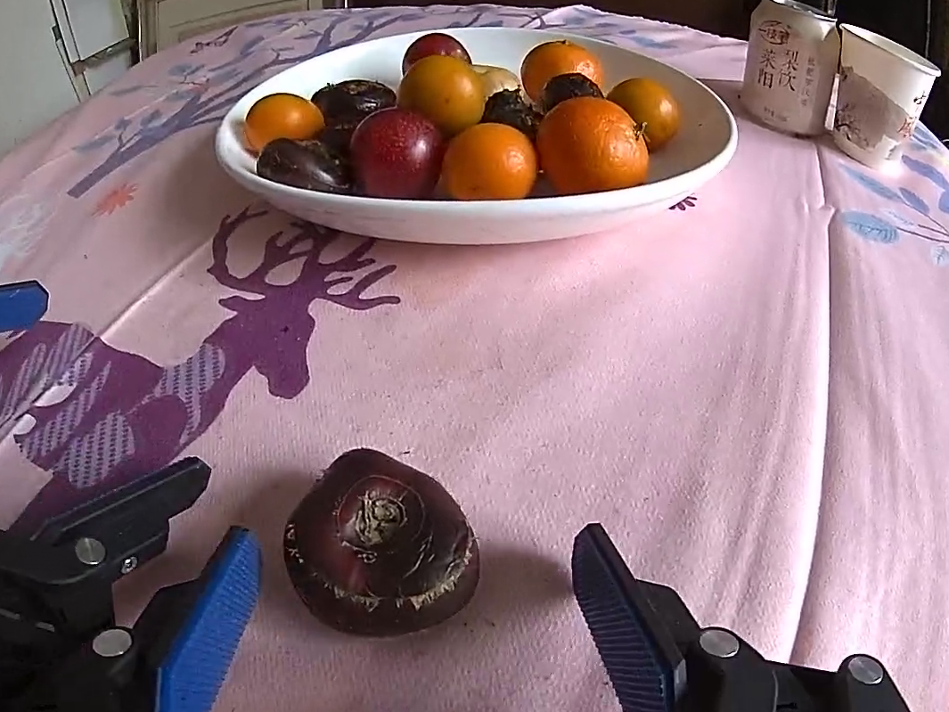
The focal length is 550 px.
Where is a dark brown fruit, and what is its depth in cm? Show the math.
Pixel: (382, 551)
Opposite edges: (314, 486), (446, 618)
Span in the image = √((446 − 314)² + (618 − 486)²) = 187 px
Real span ≈ 4.1 cm
Distance = focal length × real span / span in the image = 550 × 4.1 / 187 = 12.1 cm
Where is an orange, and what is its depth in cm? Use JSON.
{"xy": [591, 144], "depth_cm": 17.4}
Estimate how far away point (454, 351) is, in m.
0.172
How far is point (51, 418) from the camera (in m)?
0.172
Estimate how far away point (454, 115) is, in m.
0.205
